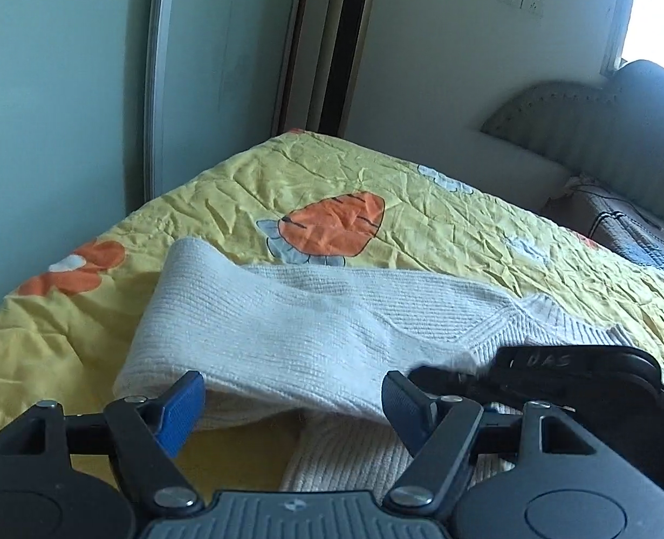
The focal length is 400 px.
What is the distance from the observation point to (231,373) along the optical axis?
0.185m

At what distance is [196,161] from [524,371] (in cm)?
105.4

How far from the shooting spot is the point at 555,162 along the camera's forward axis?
132.4 cm

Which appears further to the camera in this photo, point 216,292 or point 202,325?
point 216,292

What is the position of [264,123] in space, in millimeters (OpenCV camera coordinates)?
(-242, -546, 1418)

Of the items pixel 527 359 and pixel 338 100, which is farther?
pixel 338 100

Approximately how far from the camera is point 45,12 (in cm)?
42.0

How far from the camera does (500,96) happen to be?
1.280 m

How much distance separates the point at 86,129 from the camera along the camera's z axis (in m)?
0.637

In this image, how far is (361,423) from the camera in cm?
21.5

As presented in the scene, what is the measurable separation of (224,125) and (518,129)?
40.39 inches

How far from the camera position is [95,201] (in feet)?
2.427

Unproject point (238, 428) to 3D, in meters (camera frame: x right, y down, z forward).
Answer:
(-0.051, 0.089, 0.209)

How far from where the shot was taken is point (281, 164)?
560 mm

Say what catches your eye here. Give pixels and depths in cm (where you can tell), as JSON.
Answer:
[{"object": "glass sliding wardrobe", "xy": [1, 85]}, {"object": "gold tower air conditioner", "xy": [343, 32], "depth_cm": 111.3}, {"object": "cream ribbed knit sweater", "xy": [298, 323], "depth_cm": 24.5}, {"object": "grey padded headboard", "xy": [621, 129], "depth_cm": 117.1}, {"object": "yellow quilt", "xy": [405, 177], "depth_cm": 64.7}]

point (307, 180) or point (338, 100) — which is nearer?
point (307, 180)

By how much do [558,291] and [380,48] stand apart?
3.827ft

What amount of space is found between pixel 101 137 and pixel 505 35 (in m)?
1.319
